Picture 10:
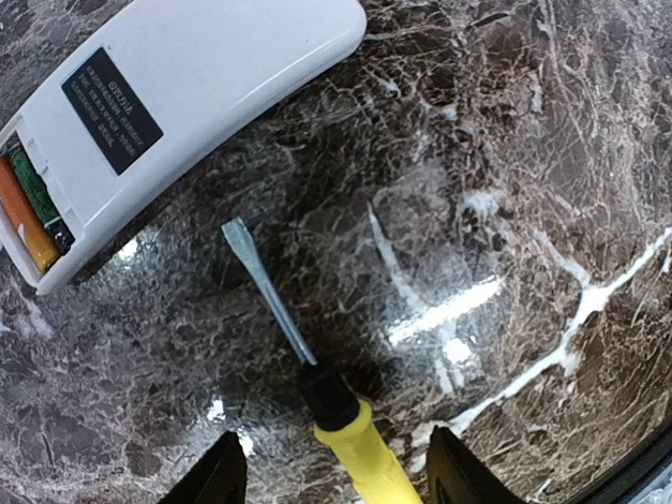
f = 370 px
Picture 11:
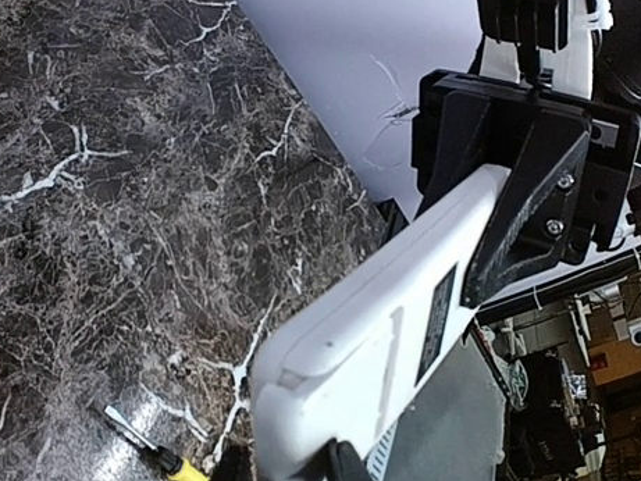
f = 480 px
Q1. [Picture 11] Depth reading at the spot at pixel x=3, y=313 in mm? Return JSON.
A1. {"answer_mm": 240}

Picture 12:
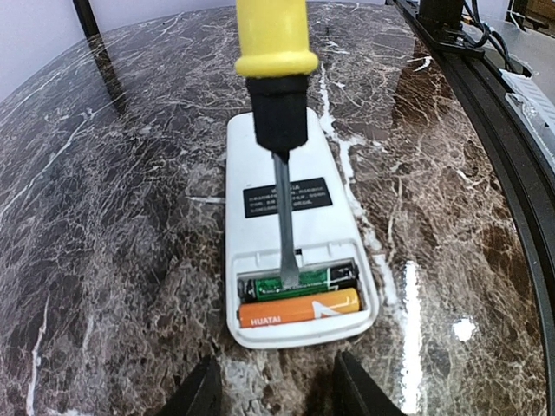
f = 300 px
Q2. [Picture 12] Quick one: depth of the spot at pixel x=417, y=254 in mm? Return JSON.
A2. {"answer_mm": 122}

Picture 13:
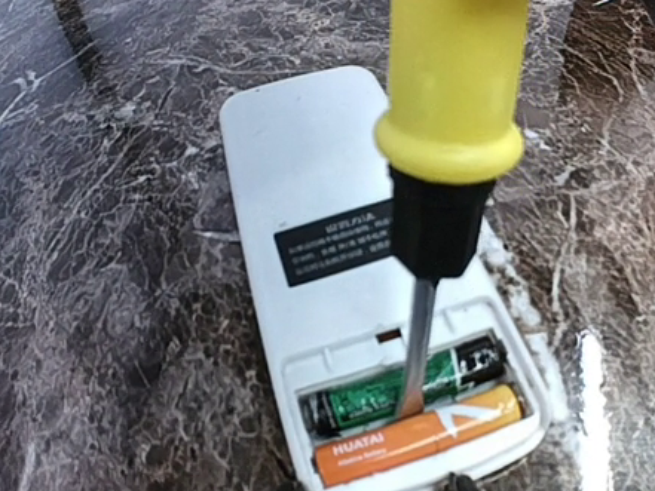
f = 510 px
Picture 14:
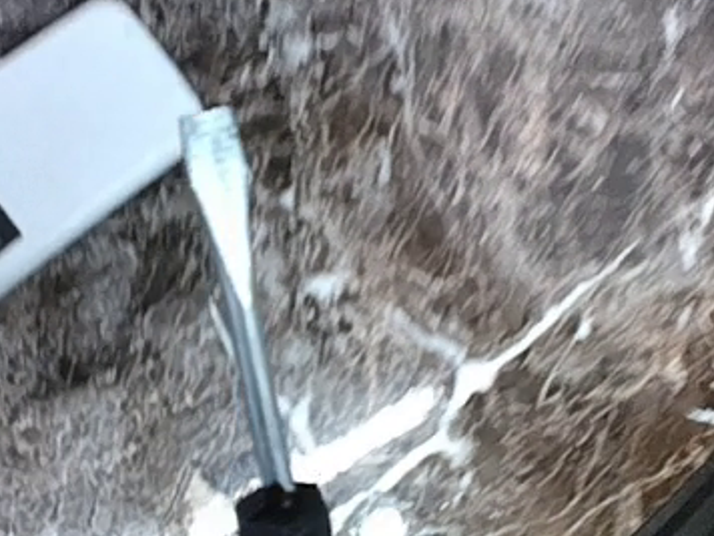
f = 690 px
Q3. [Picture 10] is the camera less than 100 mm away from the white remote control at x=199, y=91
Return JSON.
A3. {"answer": true}

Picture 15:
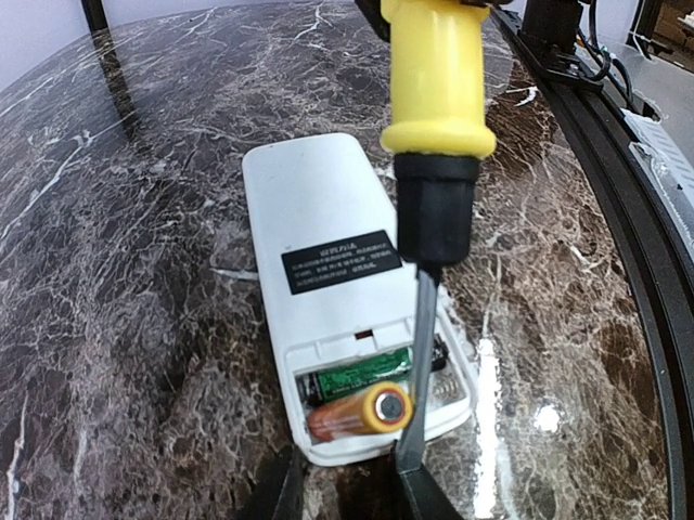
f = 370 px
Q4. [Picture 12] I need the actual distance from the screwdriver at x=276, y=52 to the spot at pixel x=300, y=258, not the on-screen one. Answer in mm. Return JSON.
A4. {"answer_mm": 76}

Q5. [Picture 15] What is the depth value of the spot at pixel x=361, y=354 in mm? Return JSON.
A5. {"answer_mm": 104}

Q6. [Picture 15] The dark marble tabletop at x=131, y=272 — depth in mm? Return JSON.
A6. {"answer_mm": 142}

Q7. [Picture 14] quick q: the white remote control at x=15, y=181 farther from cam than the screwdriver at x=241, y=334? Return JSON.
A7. {"answer": true}

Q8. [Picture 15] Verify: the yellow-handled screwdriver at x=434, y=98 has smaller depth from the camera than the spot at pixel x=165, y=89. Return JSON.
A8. {"answer": true}

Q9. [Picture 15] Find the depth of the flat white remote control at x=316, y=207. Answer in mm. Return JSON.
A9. {"answer_mm": 136}

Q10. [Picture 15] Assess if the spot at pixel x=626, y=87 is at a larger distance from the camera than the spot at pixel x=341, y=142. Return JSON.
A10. {"answer": true}

